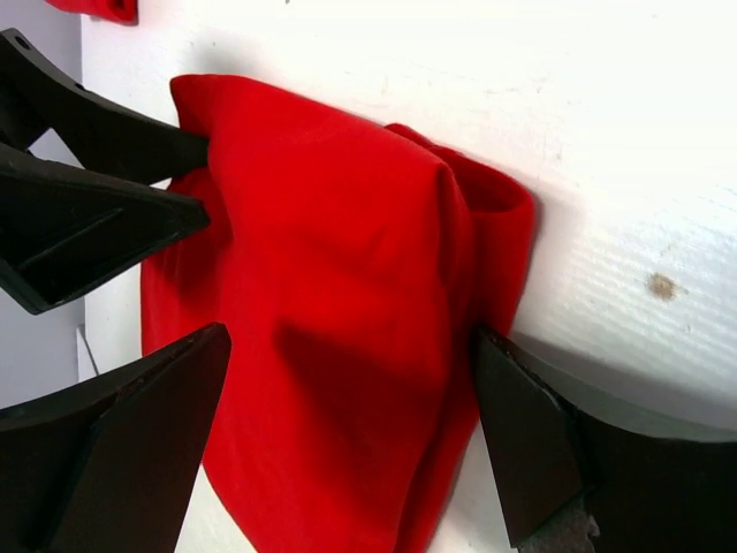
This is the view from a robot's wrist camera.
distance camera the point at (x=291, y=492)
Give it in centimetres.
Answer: Roughly 19.0 centimetres from the viewpoint.
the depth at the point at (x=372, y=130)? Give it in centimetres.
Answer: Roughly 15.9 centimetres from the viewpoint.
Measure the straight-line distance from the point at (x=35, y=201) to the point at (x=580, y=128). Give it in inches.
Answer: Roughly 8.0 inches.
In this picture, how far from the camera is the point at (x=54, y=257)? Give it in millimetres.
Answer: 198 millimetres from the camera.
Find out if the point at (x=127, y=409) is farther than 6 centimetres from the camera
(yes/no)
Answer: Yes.
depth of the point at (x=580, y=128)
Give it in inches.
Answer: I'd say 4.6 inches.
